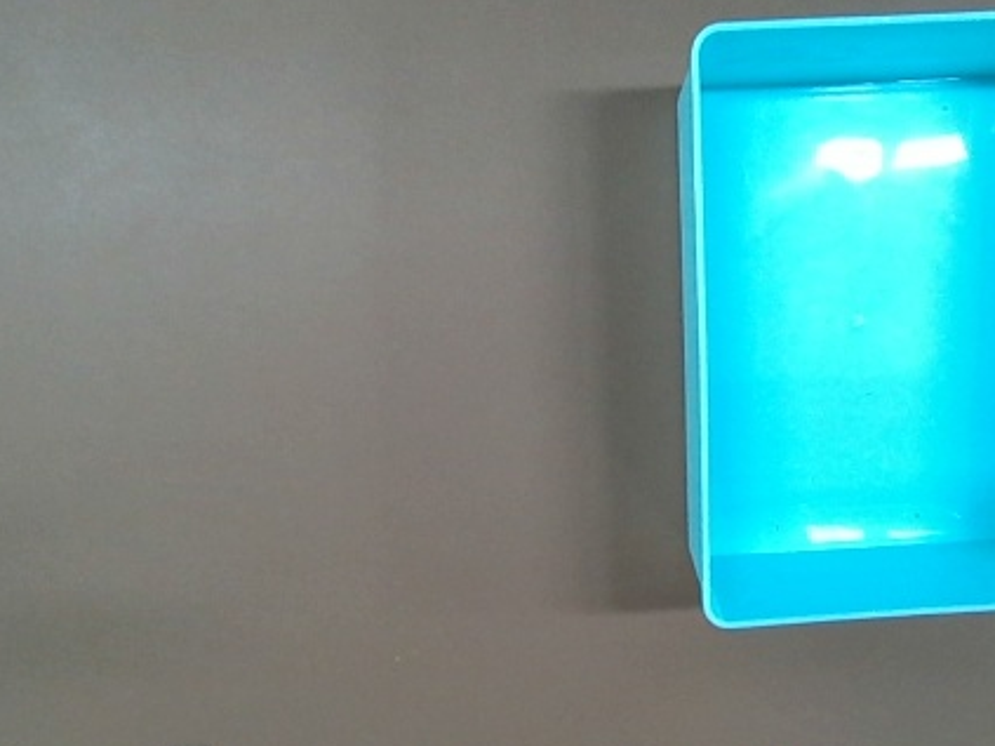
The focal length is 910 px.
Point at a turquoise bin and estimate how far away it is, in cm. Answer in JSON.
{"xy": [916, 191], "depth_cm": 57.8}
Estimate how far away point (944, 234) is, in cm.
58.3
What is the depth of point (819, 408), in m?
0.601
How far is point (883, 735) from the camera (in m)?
0.641
